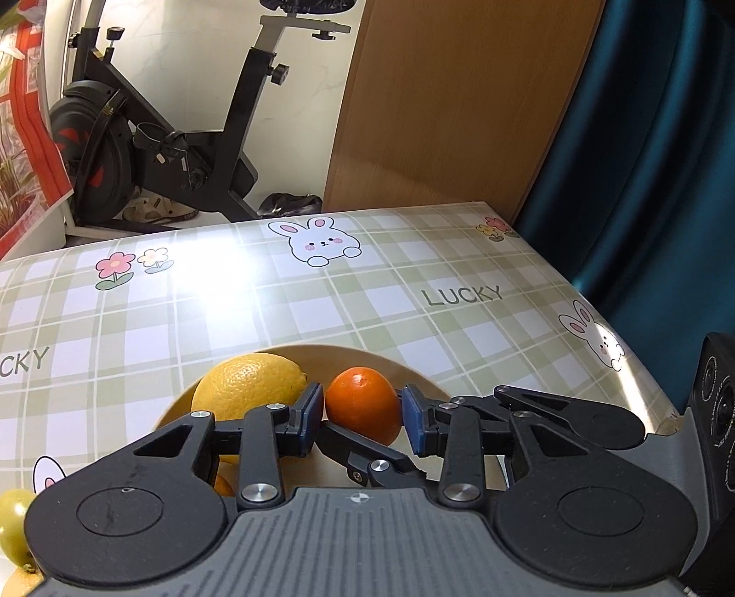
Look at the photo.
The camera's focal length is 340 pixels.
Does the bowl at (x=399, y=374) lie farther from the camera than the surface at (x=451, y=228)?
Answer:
no
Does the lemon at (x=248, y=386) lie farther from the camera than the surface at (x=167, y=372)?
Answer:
no
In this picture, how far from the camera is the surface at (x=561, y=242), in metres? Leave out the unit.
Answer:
0.46
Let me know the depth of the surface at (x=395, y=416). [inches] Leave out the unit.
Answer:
6
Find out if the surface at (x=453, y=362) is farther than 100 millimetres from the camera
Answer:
yes
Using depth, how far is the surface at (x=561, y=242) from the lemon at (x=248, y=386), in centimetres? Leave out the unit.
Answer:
50
